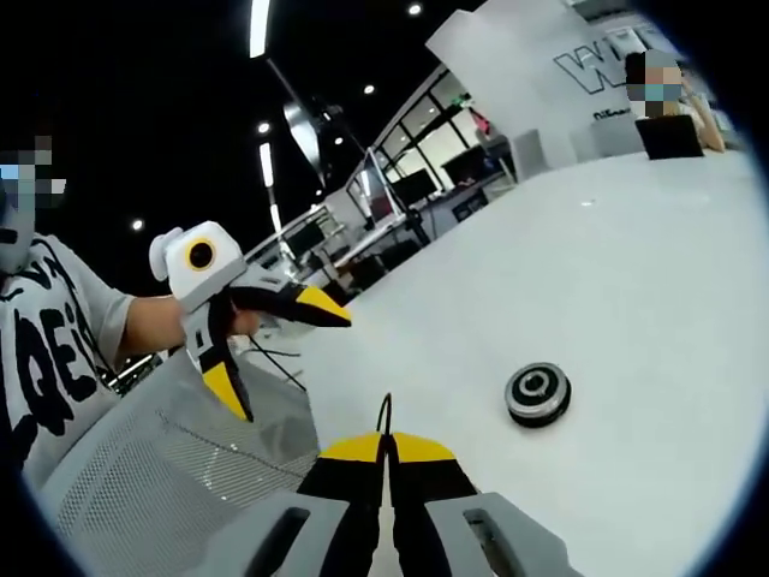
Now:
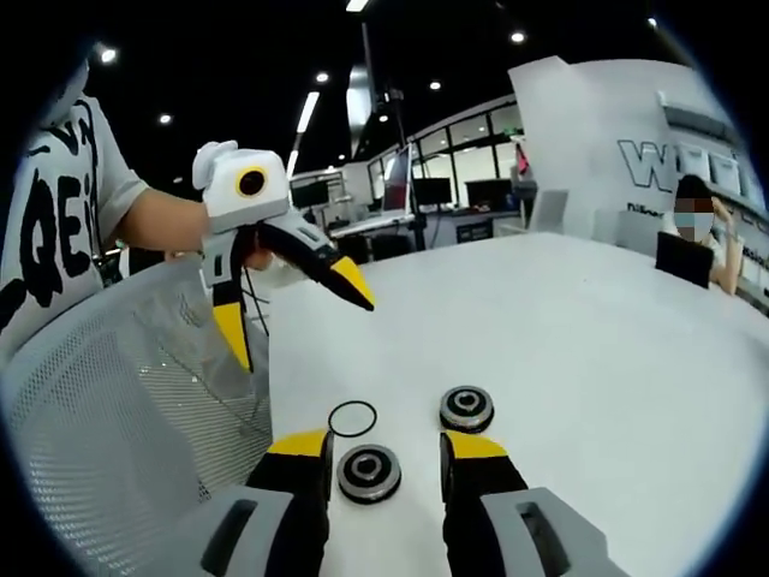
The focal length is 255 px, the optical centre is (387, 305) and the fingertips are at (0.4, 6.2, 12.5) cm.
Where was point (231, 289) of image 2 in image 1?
[215, 354]
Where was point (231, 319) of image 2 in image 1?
[219, 381]
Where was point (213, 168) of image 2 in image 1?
[165, 257]
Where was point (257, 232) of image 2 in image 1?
[231, 297]
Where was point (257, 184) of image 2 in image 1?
[206, 254]
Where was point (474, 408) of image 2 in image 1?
[545, 389]
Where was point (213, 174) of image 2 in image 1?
[166, 262]
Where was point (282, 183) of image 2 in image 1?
[232, 243]
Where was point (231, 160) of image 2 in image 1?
[177, 243]
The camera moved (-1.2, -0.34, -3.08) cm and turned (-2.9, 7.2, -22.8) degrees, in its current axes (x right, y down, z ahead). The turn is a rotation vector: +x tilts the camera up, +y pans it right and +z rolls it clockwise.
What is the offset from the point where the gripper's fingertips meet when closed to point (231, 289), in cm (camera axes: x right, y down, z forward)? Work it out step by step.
In image 1: (215, 354)
Lens distortion: too large to triangulate
Depth by eye ~ 15.7 cm
Right of the camera ~ -11.1 cm
Down from the camera ~ -1.1 cm
Offset = (right, down, depth) - fingertips = (-11.1, -1.1, 15.7) - (0.4, 6.2, 12.5) = (-11.5, -7.3, 3.2) cm
If I closed now, would that point be between the fingertips? no
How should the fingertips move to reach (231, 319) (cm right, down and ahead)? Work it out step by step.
In image 1: (219, 381)
Lens distortion: too large to triangulate
Depth by eye ~ 14.5 cm
Right of the camera ~ -10.2 cm
Down from the camera ~ 0.9 cm
Offset = (right, down, depth) - fingertips = (-10.2, 0.9, 14.5) - (0.4, 6.2, 12.5) = (-10.6, -5.3, 2.0) cm
If I closed now, would that point be between the fingertips? no
